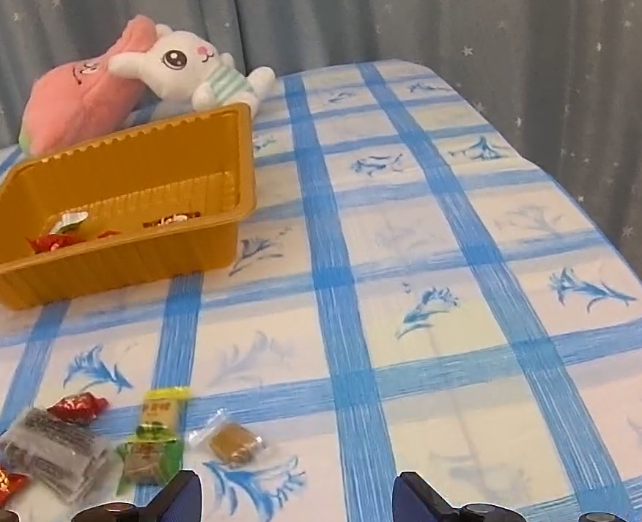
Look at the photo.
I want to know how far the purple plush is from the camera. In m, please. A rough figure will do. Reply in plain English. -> I'd need a view that shows the purple plush, and this one doesn't.
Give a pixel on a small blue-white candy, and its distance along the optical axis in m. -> I can't answer that: there isn't a small blue-white candy in the photo.
Do you see a pink plush anywhere? (Y/N) -> Y
